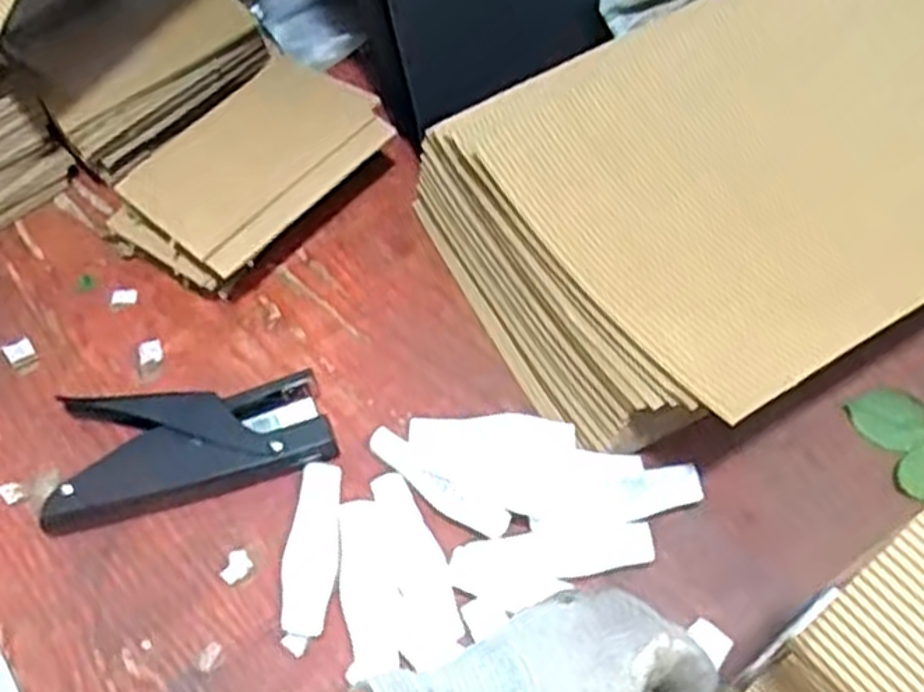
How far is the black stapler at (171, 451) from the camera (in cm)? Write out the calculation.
Edges: (39, 516), (336, 443)
Physical size ≈ 16.5 cm
Apparent size = √((336 − 39)² + (516 − 443)²) = 306 px
Focal length ≈ 980 px
Distance = focal length × physical size / apparent size = 980 × 16.5 / 306 = 52.8 cm
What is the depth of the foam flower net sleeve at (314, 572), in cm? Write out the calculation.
Edges: (319, 463), (300, 657)
Physical size ≈ 9.9 cm
Apparent size = √((319 − 300)² + (657 − 463)²) = 195 px
Distance = focal length × physical size / apparent size = 980 × 9.9 / 195 = 49.8 cm
